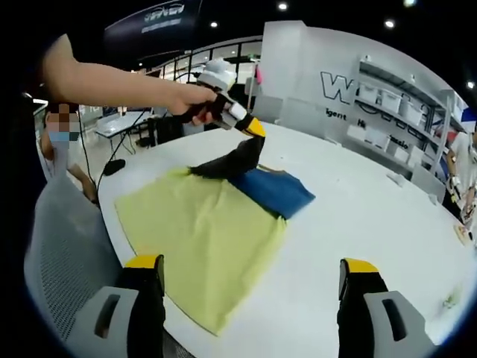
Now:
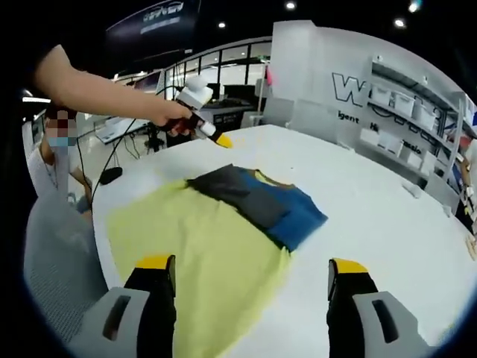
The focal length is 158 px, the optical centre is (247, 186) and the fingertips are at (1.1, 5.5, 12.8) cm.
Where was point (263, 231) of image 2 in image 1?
[261, 205]
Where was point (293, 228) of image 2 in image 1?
[286, 202]
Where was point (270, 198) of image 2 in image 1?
[264, 181]
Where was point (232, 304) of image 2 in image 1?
[239, 265]
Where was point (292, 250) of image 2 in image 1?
[287, 218]
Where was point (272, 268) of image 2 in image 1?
[270, 233]
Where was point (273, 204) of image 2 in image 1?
[268, 185]
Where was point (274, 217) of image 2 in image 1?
[270, 194]
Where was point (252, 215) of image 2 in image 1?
[251, 192]
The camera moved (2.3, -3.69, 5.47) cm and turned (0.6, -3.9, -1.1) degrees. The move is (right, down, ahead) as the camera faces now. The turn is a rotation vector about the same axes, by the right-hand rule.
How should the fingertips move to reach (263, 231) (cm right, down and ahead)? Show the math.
Match in image 1: (261, 205)
Lens distortion: small
With the camera's turn undone = (261, 205) rotated by (-0.6, 3.9, 1.1) degrees = (272, 207)
Parallax in y = 207 - 231 = -24 px
Pixels from centre = 207 - 186 = 21 px
Depth = (focal length * move down - pixels from centre * move ahead) / parallax = (158 * (-3.69) - 21 * 5.47) / (-24) = (-583.02 - 114.87) / (-24) = -697.89 / (-24) = 29.1 cm
Right of the camera ~ 3.1 cm
Down from the camera ~ 8.6 cm
From the fingertips = (right, down, depth) - fingertips = (3.1, 8.6, 29.1) - (1.1, 5.5, 12.8) = (2.0, 3.1, 16.3) cm
If I closed now, would that point be between the fingertips? no
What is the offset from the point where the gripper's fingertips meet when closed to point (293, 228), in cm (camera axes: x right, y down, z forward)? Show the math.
Match in image 1: (286, 202)
Lens distortion: too large to triangulate
Depth by eye ~ 28.8 cm
Right of the camera ~ 8.9 cm
Down from the camera ~ 8.2 cm
From the fingertips = (right, down, depth) - fingertips = (8.9, 8.2, 28.8) - (1.1, 5.5, 12.8) = (7.8, 2.7, 16.0) cm
If I closed now, would that point be between the fingertips? no
